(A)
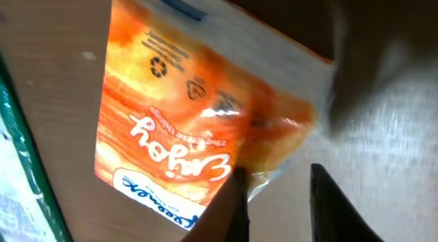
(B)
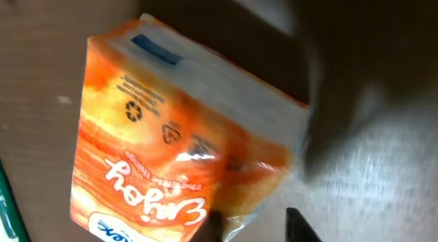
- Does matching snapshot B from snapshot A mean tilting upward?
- Yes.
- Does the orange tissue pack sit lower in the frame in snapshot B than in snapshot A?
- Yes.
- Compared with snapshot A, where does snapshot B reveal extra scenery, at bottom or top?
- Top.
